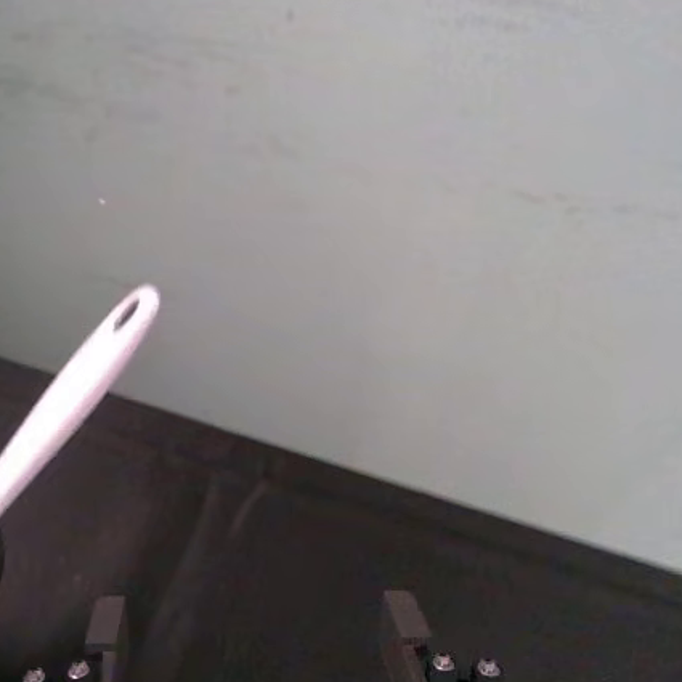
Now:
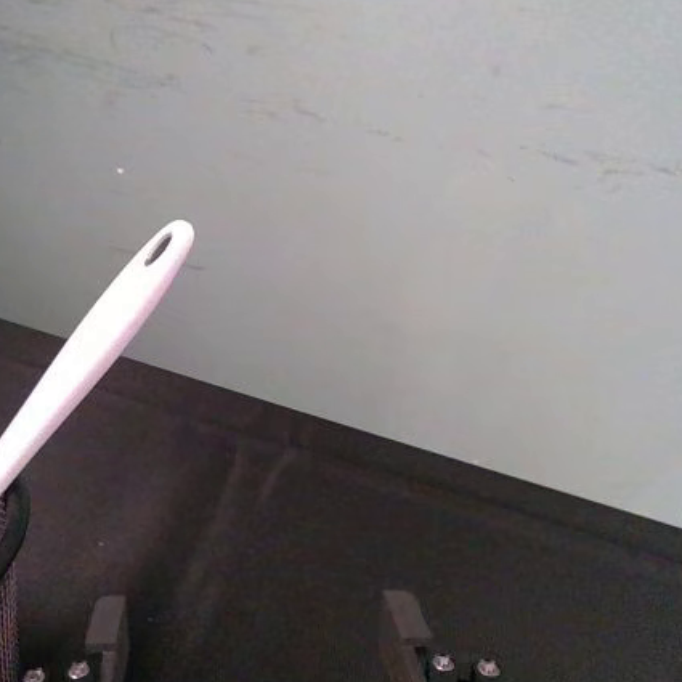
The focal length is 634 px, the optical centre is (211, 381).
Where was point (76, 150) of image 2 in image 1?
[59, 181]
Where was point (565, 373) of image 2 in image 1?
[535, 400]
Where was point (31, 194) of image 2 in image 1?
[14, 224]
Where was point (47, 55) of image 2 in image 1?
[31, 90]
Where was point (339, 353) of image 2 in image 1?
[317, 381]
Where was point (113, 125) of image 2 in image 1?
[95, 159]
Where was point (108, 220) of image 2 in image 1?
[90, 250]
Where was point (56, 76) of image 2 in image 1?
[40, 110]
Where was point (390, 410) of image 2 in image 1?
[367, 436]
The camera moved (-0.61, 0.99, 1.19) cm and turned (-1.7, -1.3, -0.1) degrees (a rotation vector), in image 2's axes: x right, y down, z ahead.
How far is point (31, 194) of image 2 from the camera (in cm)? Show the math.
Match in image 1: (14, 224)
Lens distortion: small
Corrected for the turn = (14, 224) rotated by (1.7, 1.3, 0.1) degrees = (28, 205)
Shift in y = 205 − 194 = 11 px
Pixels from centre = 205 − 381 = -176 px
Depth = (focal length × move down − pixels from centre × move ahead) / shift = (634 × 0.99 − (-176) × 1.19) / 11 = (627.66 − (-209.44)) / 11 = 837.1 / 11 = 76.1 cm
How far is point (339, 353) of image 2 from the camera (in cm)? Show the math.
Match in image 1: (317, 381)
Lens distortion: small
Corrected for the turn = (317, 381) rotated by (1.7, 1.3, 0.1) degrees = (332, 362)
Shift in y = 362 − 353 = 9 px, too small to triangulate
Depth by eye ≈ 72.3 cm
